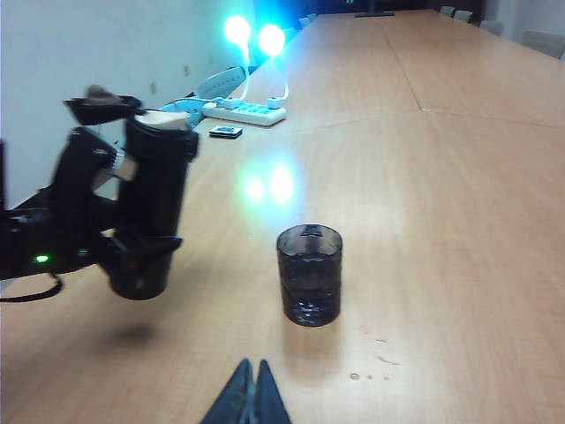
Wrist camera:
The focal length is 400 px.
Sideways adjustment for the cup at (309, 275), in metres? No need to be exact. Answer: 0.03 metres to the right
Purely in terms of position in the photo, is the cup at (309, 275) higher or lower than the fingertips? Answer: higher
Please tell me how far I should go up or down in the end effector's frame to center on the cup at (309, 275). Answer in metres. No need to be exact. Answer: 0.21 metres down
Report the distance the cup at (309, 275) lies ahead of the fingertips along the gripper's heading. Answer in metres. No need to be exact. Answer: 0.28 metres
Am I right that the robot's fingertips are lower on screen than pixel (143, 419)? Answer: no
